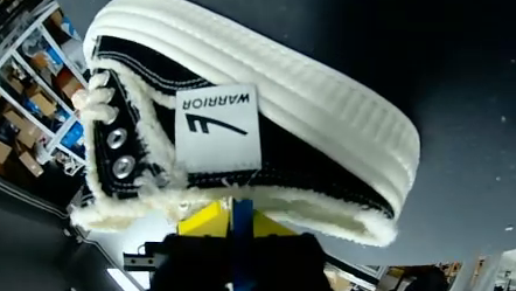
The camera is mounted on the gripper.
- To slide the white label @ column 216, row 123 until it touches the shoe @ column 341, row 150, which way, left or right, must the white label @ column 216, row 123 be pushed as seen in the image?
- Right
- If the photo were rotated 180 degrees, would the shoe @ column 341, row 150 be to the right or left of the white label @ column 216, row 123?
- Left
